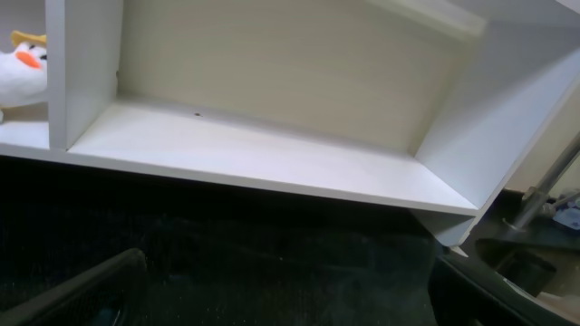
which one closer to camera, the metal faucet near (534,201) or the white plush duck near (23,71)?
The white plush duck

